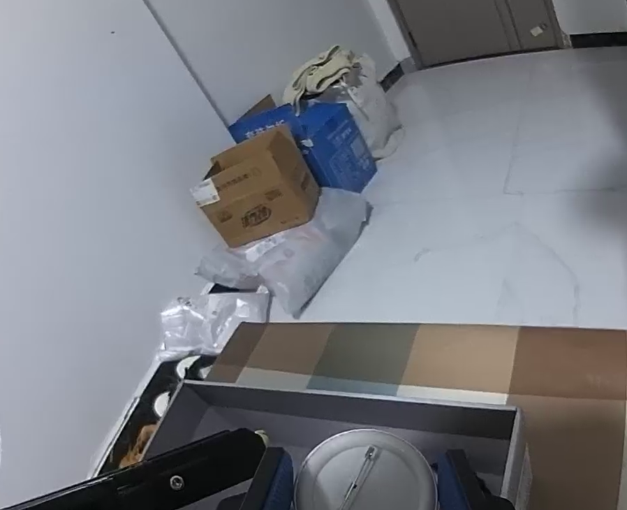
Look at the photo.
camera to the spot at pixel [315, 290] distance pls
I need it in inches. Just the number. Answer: 42.0
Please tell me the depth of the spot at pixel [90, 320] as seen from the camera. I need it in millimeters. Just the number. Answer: 931
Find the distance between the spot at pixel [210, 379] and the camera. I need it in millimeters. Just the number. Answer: 321
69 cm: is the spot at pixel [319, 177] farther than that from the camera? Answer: yes
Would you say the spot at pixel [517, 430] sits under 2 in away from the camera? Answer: no
